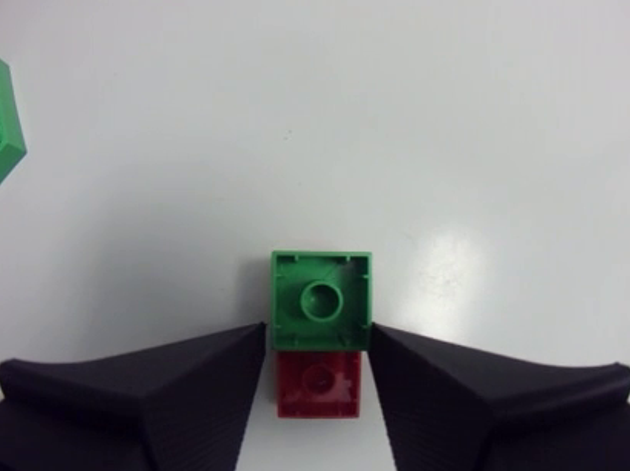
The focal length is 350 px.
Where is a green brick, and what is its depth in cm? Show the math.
Location: (320, 279)
Edge pixels: (320, 351), (322, 253)
Size in pixels = sqrt((322 - 320)^2 + (351 - 253)^2) = 98 px
Actual size ≈ 3.2 cm
Depth = focal length * actual size / size in pixels = 350 * 3.2 / 98 = 11.4 cm
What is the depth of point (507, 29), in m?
0.158
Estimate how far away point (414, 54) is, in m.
0.152
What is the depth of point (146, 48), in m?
0.149
